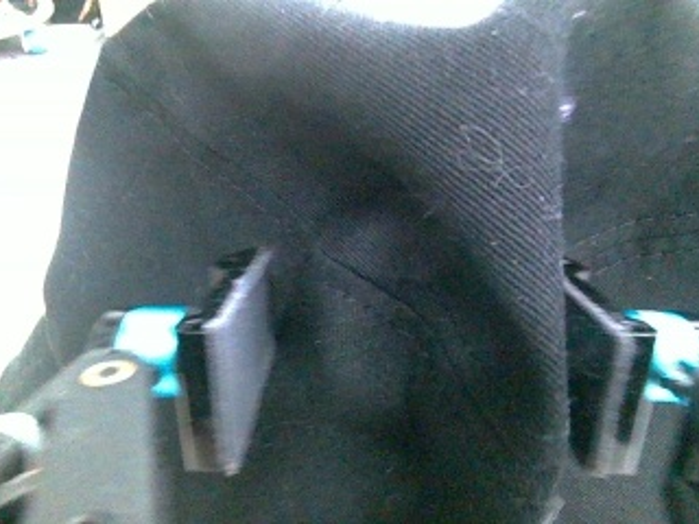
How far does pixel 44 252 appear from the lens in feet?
0.89

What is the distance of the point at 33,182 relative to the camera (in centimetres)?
32.8

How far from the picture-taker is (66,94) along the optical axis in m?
1.88

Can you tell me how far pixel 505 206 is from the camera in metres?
0.07

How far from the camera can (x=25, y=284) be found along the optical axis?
0.25 metres
